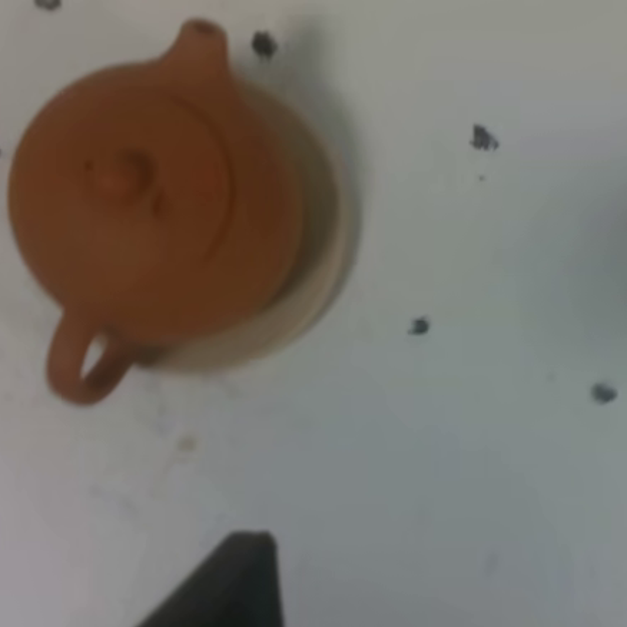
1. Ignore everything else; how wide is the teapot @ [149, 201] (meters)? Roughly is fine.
It's about 0.08 meters across.
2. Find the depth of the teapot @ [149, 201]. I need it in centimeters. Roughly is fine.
Approximately 24 centimeters.
